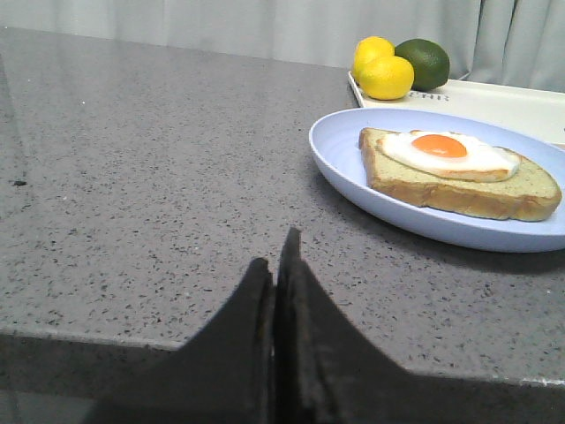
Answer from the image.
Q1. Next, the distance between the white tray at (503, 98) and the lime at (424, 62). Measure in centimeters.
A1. 15.3

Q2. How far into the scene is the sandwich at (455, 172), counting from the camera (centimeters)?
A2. 30.4

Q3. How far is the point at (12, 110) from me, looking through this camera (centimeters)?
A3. 40.0

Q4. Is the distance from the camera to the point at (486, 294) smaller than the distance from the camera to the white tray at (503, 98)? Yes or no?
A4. Yes

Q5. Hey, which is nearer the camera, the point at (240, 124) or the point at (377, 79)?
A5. point at (240, 124)

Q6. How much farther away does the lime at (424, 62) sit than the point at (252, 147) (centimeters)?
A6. 22.1

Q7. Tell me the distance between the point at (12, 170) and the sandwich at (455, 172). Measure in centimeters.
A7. 30.7

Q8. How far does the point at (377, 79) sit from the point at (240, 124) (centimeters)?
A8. 21.0

